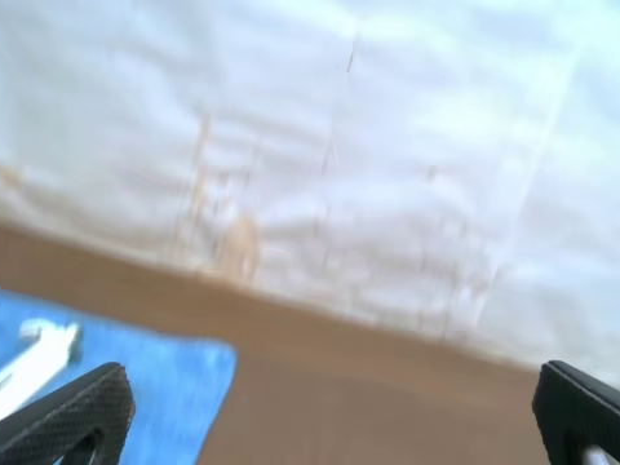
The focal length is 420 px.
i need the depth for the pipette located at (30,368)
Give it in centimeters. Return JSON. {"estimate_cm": 36.7}
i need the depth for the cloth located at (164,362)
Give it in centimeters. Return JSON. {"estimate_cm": 44.8}
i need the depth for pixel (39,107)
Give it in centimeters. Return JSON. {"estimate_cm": 61.8}
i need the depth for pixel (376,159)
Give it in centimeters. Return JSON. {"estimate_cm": 61.0}
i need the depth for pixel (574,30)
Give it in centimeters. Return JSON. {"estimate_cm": 55.2}
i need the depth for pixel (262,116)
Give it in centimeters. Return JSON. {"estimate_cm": 60.5}
